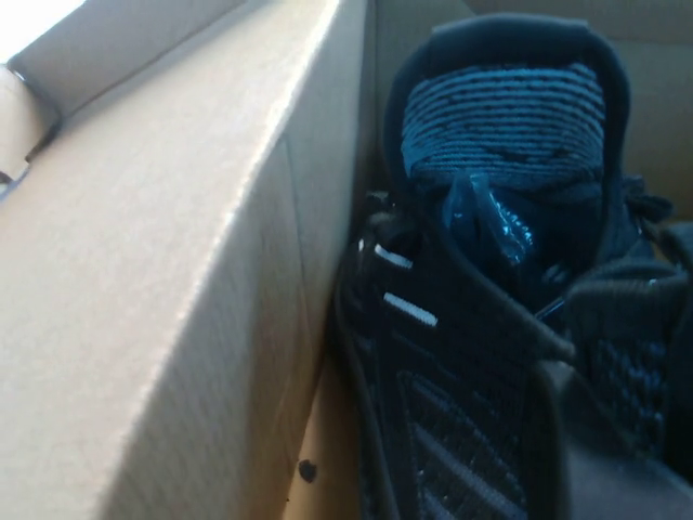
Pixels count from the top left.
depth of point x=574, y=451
Around 79 mm.

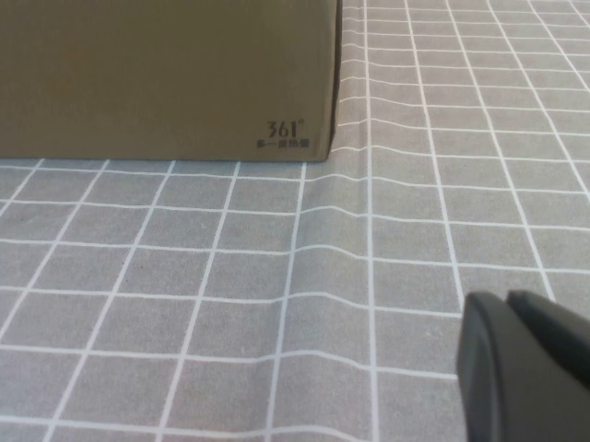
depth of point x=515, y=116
Around 454 mm.

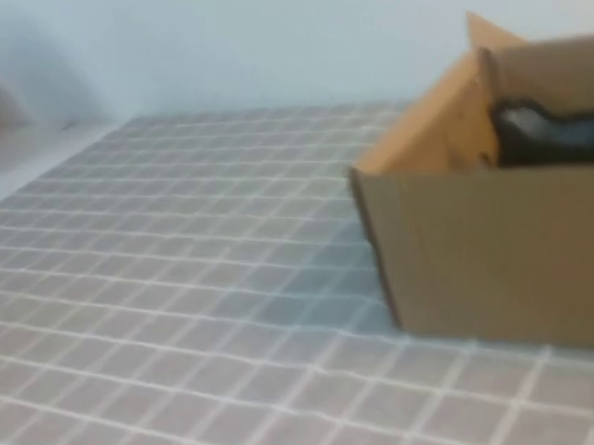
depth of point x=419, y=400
Around 494 mm.

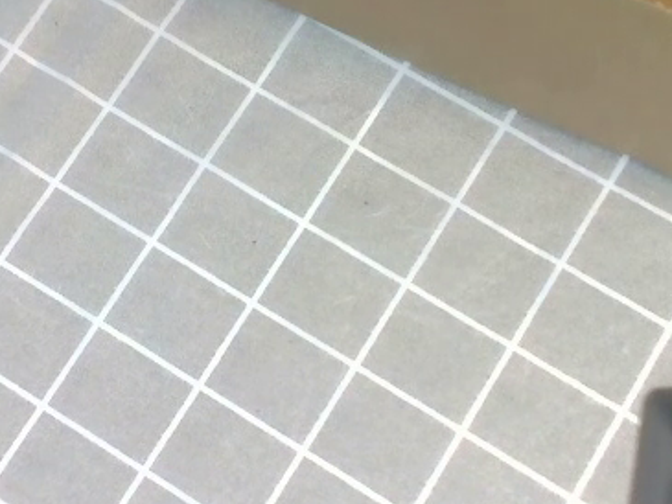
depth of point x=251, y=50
Around 468 mm.

